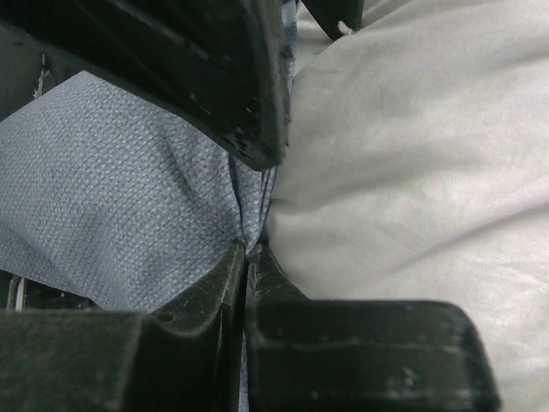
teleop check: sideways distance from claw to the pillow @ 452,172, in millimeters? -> Right by 59 millimeters
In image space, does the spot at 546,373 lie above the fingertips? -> No
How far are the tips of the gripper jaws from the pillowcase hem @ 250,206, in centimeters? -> About 2.4 centimeters
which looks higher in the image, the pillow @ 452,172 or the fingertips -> The pillow @ 452,172
